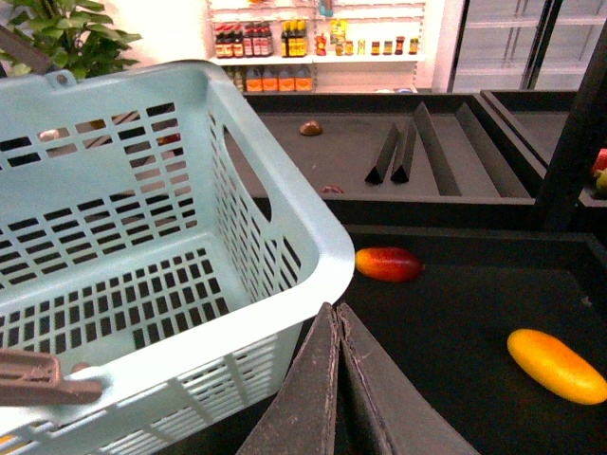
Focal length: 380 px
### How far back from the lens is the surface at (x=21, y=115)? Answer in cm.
Somewhere near 30.3 centimetres.

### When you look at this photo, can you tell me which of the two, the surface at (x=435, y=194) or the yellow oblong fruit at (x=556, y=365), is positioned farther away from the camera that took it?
Farther: the surface at (x=435, y=194)

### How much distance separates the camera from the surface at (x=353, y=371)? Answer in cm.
About 7.7 centimetres from the camera.

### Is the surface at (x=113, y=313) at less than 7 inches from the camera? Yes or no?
No

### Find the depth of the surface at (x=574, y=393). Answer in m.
Approximately 0.490 metres.

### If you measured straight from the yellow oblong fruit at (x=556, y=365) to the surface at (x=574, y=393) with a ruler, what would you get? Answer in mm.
roughly 38 millimetres

